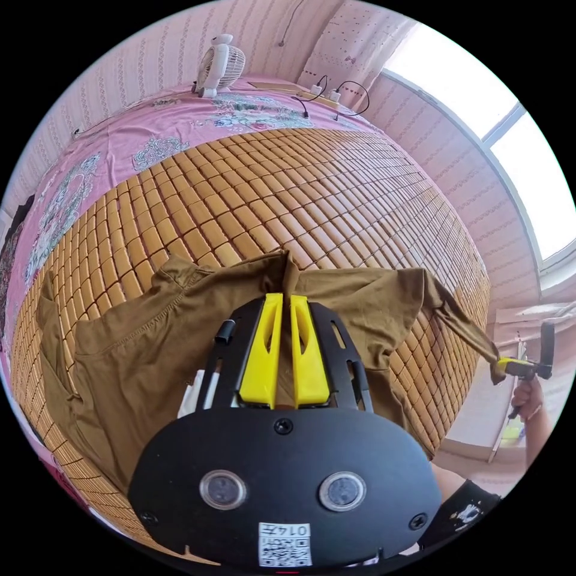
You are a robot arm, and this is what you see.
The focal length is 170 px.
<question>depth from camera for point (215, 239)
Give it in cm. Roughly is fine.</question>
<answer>Its depth is about 21 centimetres.</answer>
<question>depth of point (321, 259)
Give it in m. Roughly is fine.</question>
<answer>Roughly 0.24 metres.</answer>
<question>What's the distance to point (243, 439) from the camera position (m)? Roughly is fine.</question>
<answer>0.04 metres or so.</answer>
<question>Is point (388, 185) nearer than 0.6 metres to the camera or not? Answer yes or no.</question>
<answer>Yes.</answer>
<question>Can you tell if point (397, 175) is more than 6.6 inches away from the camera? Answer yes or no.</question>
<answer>Yes.</answer>
